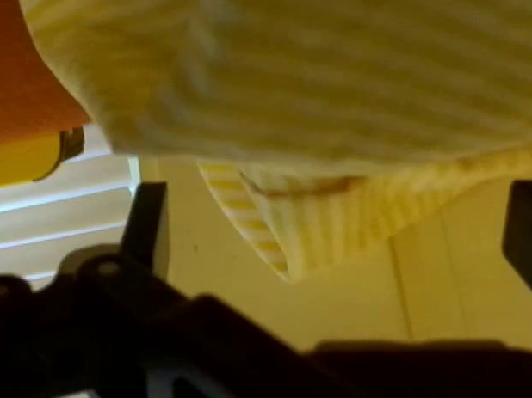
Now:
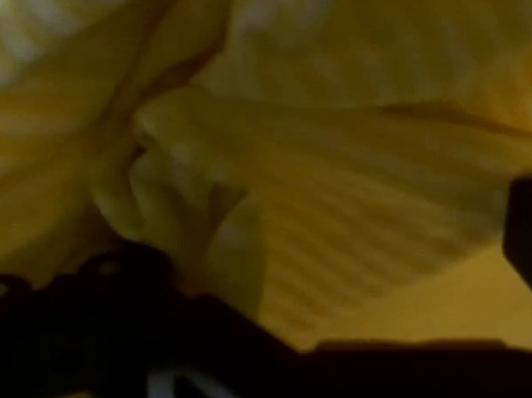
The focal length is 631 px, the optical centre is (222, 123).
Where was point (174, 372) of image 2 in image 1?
on the gripper
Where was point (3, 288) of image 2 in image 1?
on the gripper
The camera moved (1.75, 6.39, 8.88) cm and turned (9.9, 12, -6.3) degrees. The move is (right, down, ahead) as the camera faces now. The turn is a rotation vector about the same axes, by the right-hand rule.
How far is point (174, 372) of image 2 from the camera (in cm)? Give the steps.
Match in image 1: it moves with the camera, so can't triangulate
Depth by eye ≈ 9.1 cm
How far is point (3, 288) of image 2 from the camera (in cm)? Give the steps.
Match in image 1: it moves with the camera, so can't triangulate
Depth by eye ≈ 10.7 cm
